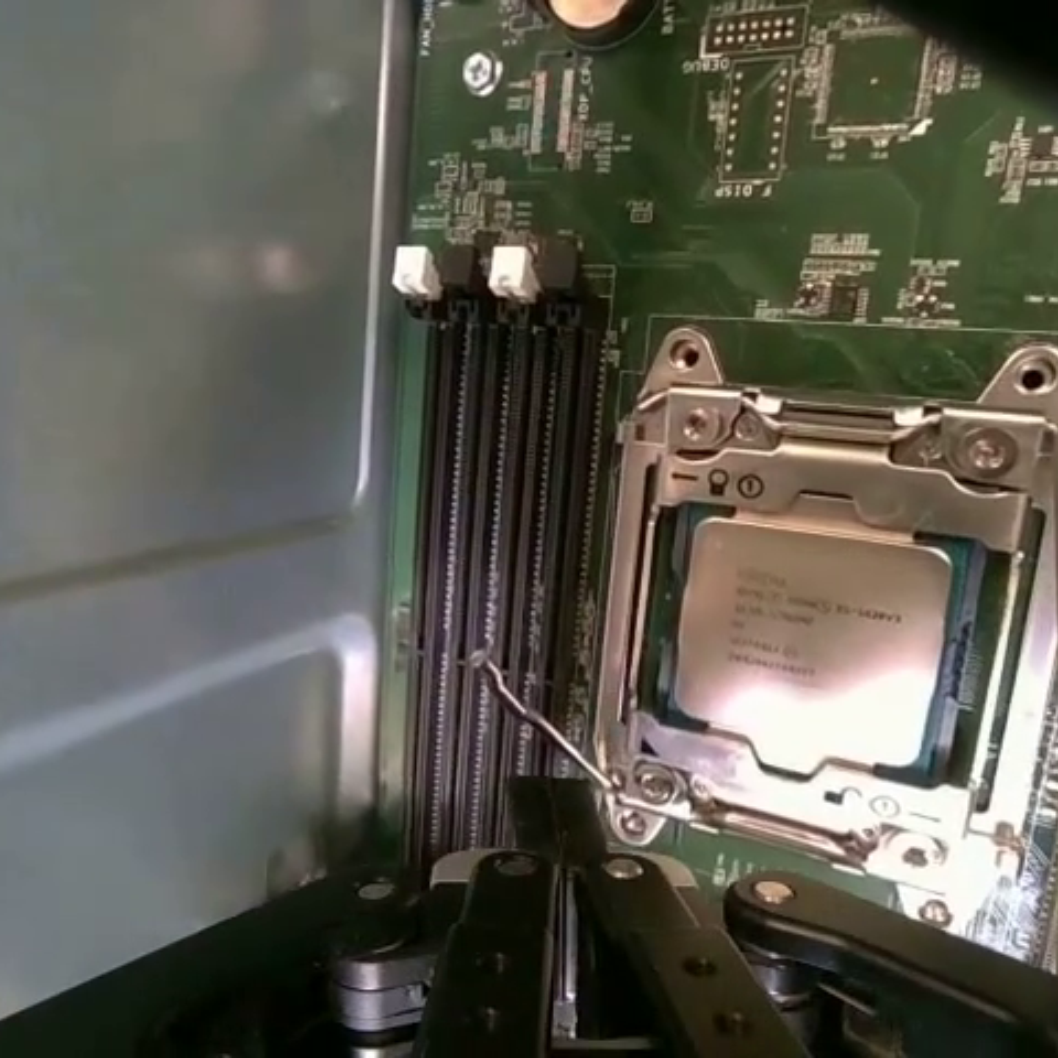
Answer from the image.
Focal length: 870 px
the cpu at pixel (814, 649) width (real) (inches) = 1.7
